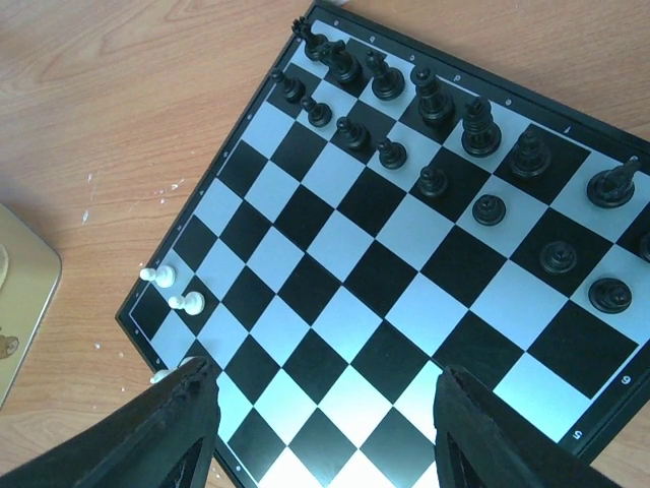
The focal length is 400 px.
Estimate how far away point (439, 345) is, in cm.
20.3
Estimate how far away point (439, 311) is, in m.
0.206
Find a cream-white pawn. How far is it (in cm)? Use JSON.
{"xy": [193, 302], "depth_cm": 26.9}
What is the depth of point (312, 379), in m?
0.231
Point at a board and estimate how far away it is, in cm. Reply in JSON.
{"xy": [346, 284], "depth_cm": 23.0}
